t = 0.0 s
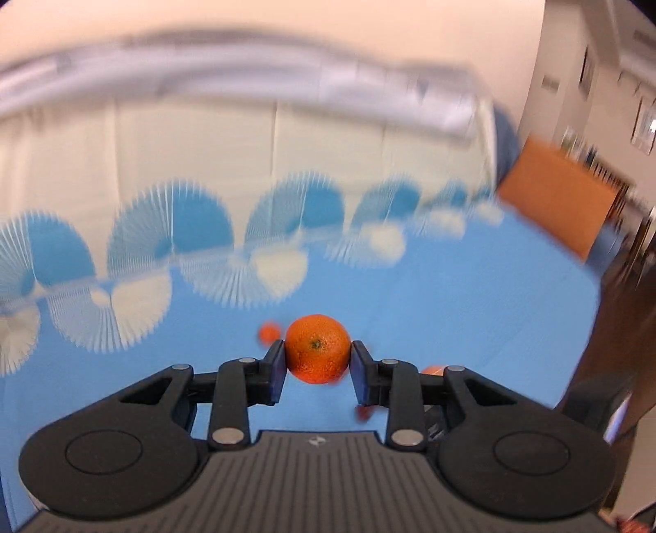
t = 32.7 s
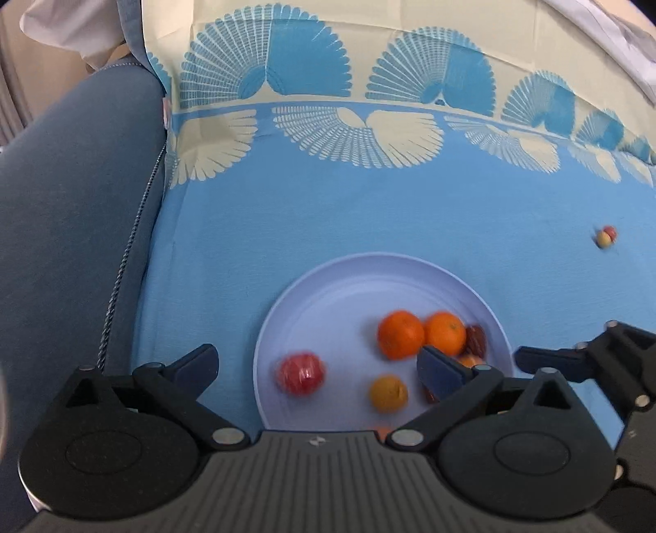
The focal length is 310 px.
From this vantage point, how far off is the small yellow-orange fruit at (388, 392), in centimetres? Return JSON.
{"estimate_cm": 19.3}
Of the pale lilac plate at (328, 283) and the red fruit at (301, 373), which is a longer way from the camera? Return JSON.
{"estimate": "pale lilac plate"}
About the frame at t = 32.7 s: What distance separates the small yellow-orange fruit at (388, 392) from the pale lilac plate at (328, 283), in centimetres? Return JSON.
{"estimate_cm": 9.9}
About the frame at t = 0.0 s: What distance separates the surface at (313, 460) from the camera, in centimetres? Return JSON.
{"estimate_cm": 5.3}
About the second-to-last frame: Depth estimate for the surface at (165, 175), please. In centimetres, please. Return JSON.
{"estimate_cm": 47.9}
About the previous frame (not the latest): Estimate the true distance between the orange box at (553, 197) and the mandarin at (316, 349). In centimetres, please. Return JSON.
{"estimate_cm": 138.5}
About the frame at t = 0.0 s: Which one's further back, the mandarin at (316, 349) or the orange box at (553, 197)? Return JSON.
{"estimate": "orange box"}
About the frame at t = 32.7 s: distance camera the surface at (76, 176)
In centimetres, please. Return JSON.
{"estimate_cm": 18.1}
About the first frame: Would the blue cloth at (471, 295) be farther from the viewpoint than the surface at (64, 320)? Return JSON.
{"estimate": true}
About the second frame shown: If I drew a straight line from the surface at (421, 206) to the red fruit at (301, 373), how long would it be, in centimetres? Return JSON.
{"estimate_cm": 24.5}
